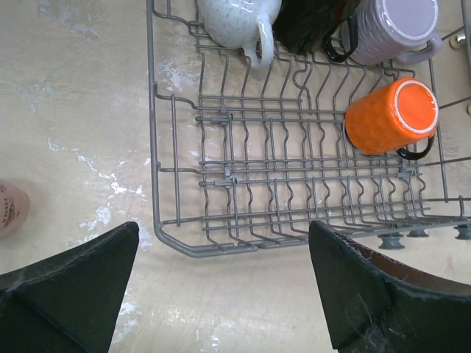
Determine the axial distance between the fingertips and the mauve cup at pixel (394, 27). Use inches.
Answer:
The mauve cup at pixel (394, 27) is 11.8 inches ahead.
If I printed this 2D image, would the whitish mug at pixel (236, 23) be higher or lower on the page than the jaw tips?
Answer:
In the 2D image, the whitish mug at pixel (236, 23) appears higher than the jaw tips.
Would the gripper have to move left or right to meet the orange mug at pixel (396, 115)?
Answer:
Hmm, right.
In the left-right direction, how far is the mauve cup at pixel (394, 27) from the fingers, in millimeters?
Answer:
For the mauve cup at pixel (394, 27): 206 millimeters right.
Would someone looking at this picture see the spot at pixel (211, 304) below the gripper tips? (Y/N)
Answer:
Y.
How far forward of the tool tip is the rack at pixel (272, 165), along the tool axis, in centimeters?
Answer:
About 20.1 centimeters along the axis.
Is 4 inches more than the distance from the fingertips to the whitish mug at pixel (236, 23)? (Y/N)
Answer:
N
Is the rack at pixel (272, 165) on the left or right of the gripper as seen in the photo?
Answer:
The rack at pixel (272, 165)? right.
